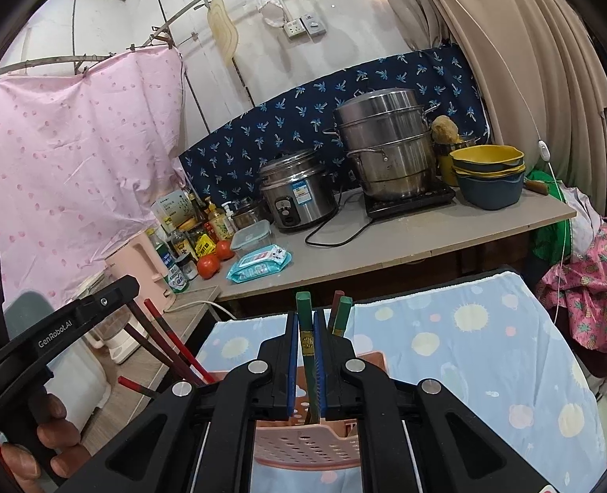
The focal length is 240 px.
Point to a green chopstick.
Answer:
[306,332]

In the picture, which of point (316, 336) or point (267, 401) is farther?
point (316, 336)

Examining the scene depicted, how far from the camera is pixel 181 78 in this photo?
0.982 m

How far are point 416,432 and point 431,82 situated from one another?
1.109 metres

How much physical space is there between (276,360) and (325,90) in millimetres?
1041

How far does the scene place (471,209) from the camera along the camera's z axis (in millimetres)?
570

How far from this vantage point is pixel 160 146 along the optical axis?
0.947 metres

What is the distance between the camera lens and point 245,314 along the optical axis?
2.258ft

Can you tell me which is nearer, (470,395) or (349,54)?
(470,395)

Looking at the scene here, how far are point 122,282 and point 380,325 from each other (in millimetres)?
380

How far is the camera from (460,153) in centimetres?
60.8

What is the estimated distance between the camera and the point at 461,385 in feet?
0.759

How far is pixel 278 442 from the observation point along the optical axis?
16.7cm

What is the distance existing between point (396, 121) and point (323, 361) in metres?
0.665

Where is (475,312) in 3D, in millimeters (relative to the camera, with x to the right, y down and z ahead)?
(284, 105, 323)

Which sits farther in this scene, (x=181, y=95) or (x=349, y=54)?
(x=181, y=95)

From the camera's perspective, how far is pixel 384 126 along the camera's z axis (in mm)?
582

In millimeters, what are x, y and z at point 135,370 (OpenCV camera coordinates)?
(-396, 284, 421)
